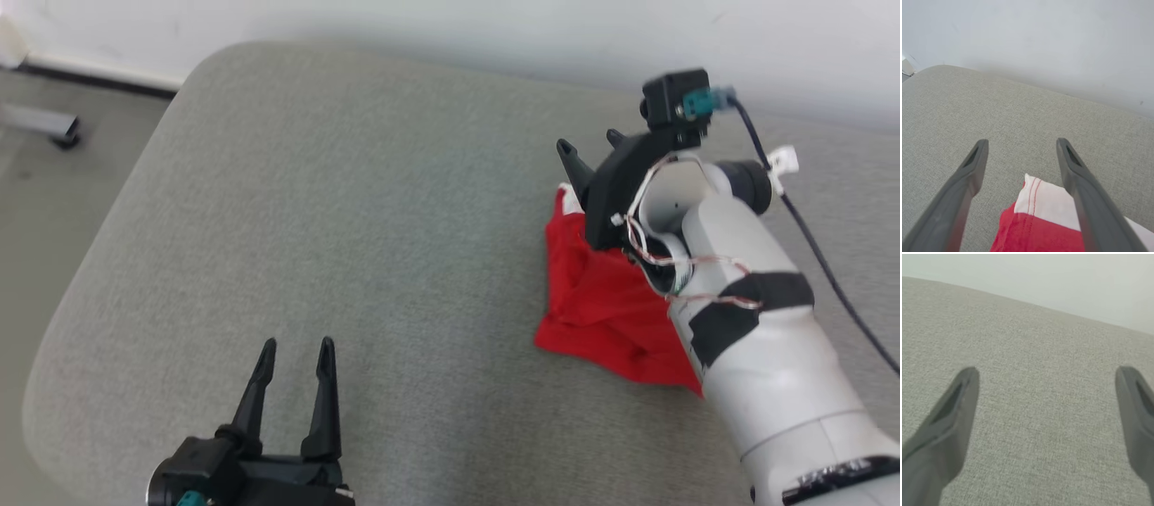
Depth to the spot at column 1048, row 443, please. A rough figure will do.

Its depth is about 0.25 metres.

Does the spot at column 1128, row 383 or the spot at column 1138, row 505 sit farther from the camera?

Looks like the spot at column 1138, row 505.

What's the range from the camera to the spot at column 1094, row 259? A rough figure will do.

About 0.59 metres from the camera.

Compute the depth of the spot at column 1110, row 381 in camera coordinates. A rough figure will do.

Roughly 0.32 metres.

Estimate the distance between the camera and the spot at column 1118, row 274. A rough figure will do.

I'd estimate 0.59 metres.

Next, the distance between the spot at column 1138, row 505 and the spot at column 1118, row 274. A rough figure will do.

The distance is about 0.47 metres.

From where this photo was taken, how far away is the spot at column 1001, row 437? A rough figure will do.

I'd estimate 0.25 metres.

